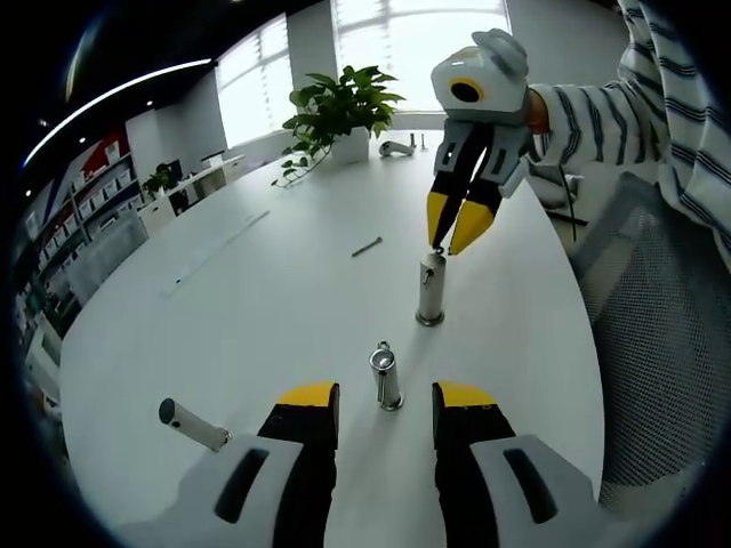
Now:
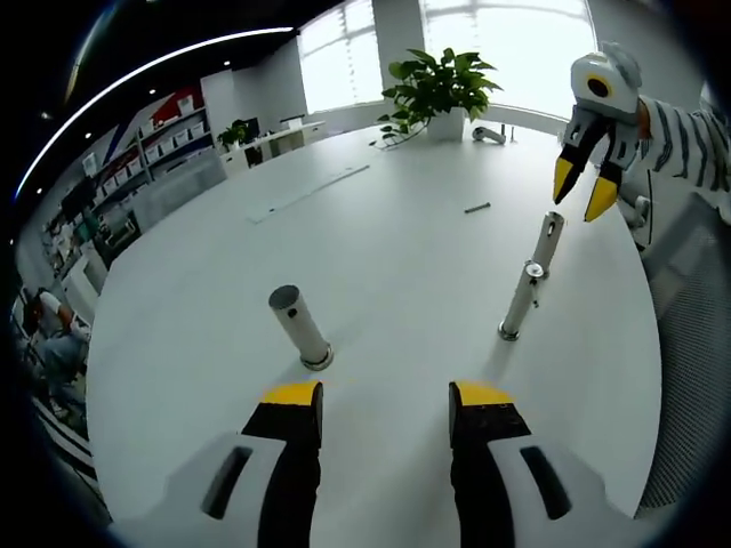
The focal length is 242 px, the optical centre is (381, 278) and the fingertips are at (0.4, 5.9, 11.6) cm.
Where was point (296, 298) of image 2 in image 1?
[174, 412]
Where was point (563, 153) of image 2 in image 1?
[435, 184]
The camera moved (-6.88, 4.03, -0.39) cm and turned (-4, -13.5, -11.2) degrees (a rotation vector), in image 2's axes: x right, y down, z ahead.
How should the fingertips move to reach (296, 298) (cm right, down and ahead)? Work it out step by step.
Match in image 1: (174, 412)
Lens distortion: too large to triangulate
Depth ≈ 12.6 cm
Right of the camera ≈ -4.7 cm
Down from the camera ≈ 1.1 cm
From the fingertips = (right, down, depth) − fingertips = (-4.7, 1.1, 12.6) − (0.4, 5.9, 11.6) = (-5.1, -4.8, 1.0) cm
Between the fingers? no
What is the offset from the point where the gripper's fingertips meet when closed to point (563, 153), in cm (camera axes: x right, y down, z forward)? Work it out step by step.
Match in image 1: (435, 184)
Lens distortion: too large to triangulate
Depth ≈ 17.1 cm
Right of the camera ≈ 18.7 cm
Down from the camera ≈ -12.9 cm
From the fingertips = (right, down, depth) − fingertips = (18.7, -12.9, 17.1) − (0.4, 5.9, 11.6) = (18.3, -18.8, 5.5) cm
Between the fingers? no
